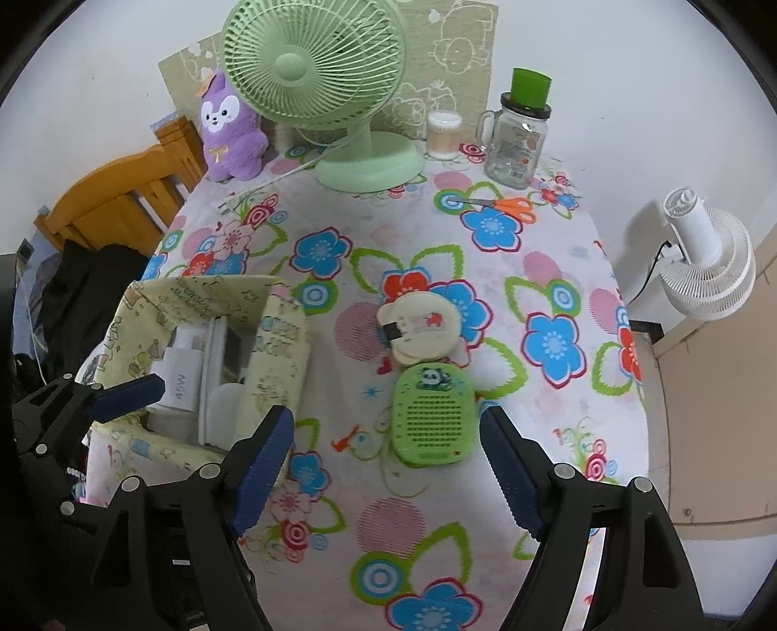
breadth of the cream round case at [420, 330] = 7.6 centimeters
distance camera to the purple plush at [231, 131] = 36.1 centimeters
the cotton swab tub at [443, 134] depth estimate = 38.4 centimeters
